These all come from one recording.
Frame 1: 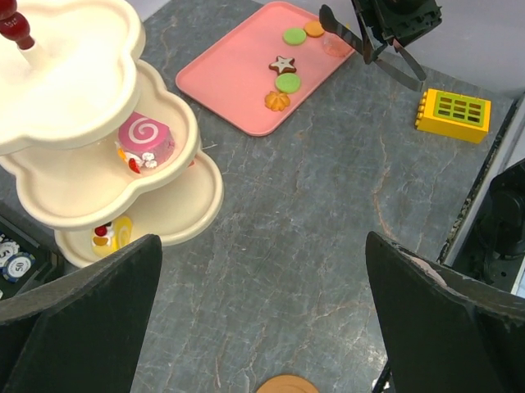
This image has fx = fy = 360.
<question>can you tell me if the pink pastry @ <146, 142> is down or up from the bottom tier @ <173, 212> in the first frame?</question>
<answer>Up</answer>
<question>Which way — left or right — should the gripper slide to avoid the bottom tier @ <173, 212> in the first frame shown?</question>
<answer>Right</answer>
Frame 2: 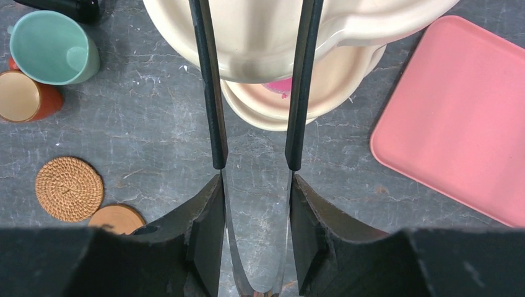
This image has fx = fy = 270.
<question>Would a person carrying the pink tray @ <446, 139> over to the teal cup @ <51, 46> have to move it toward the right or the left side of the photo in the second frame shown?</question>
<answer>Left</answer>
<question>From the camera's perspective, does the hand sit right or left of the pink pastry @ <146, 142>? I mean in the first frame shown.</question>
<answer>Right</answer>
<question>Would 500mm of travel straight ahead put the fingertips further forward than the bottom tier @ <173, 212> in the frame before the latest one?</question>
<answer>Yes</answer>
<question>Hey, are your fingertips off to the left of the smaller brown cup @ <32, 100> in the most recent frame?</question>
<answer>No</answer>
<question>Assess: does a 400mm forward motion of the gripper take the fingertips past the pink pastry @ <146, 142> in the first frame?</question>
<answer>Yes</answer>
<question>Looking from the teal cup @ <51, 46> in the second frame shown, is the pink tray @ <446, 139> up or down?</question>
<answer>Down</answer>
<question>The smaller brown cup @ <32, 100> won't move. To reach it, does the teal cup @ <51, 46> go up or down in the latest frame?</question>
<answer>Down</answer>
